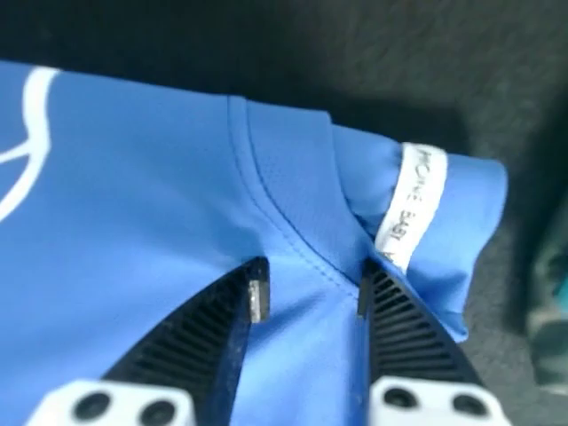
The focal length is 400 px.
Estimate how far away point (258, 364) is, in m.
0.136
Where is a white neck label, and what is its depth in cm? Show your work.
Pixel: (410, 209)
Edges: (394, 264), (429, 146)
Size in pixels = √((429 − 394)² + (264 − 146)²) = 123 px
Actual size ≈ 3.6 cm
Distance from the camera = focal length × actual size ÷ size in pixels = 400 × 3.6 ÷ 123 = 11.7 cm
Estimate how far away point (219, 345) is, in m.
0.094
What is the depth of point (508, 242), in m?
0.129
